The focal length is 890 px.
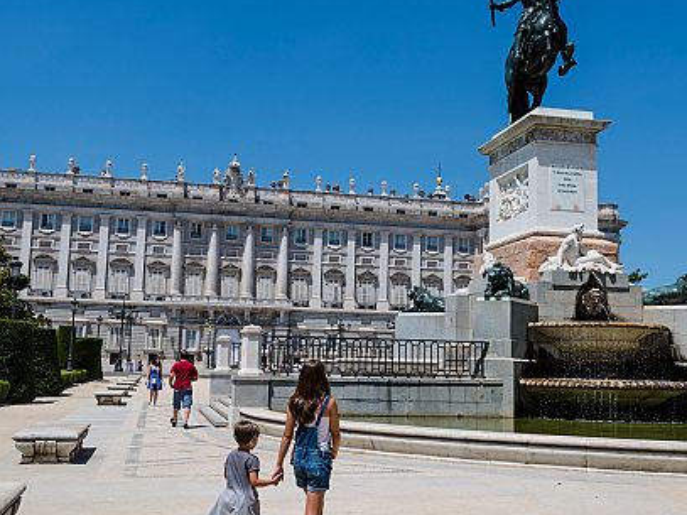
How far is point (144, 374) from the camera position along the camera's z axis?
77.9 m

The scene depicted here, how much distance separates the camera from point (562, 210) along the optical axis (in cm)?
1774

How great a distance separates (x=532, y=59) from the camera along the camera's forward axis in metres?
19.0

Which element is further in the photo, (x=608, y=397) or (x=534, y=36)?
(x=534, y=36)

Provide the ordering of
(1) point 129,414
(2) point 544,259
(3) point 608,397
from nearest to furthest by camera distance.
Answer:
(3) point 608,397, (2) point 544,259, (1) point 129,414

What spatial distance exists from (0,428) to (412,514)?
1191 cm

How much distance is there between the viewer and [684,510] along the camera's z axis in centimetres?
791

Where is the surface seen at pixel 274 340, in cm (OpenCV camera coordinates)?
(-140, 167, 1804)

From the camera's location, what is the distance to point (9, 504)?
616cm

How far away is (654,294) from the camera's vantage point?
17.5 m

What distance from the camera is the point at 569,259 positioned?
17.1m

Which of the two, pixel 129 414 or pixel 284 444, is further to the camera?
pixel 129 414

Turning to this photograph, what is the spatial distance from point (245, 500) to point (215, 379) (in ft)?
51.4

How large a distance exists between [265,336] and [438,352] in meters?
4.01

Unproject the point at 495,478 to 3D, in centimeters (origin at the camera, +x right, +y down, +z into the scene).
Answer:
(167, 243, 982)

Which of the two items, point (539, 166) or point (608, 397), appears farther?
point (539, 166)

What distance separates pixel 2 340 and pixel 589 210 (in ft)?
53.9

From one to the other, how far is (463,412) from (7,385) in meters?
14.6

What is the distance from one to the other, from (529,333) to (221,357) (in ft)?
27.6

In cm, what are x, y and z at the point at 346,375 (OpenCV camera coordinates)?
(6, 214, 1621)

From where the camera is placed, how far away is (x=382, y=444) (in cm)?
1175

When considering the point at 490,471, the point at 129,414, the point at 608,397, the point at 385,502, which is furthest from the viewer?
the point at 129,414

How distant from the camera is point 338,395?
15.3 m
